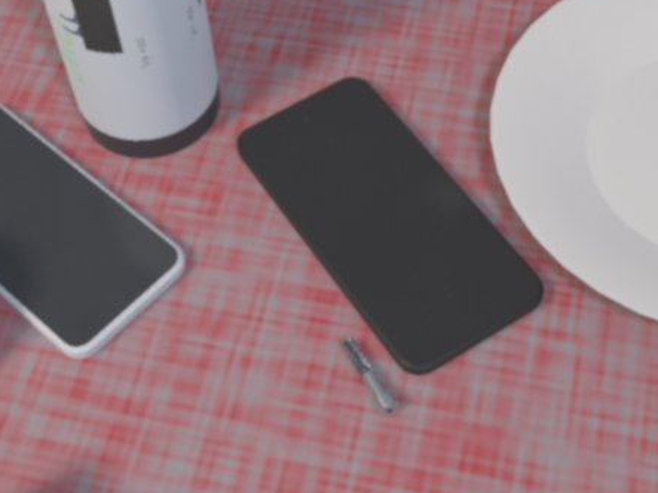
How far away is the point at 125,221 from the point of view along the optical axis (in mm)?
549

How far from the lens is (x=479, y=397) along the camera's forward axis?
0.506 m

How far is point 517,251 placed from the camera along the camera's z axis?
1.783 feet

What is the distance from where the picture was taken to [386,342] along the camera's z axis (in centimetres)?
51.3

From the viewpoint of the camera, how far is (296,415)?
50.4 cm

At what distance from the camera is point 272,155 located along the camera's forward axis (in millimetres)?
567

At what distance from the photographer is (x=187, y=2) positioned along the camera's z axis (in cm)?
51.5

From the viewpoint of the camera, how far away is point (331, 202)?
551 millimetres

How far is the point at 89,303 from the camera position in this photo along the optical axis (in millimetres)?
527
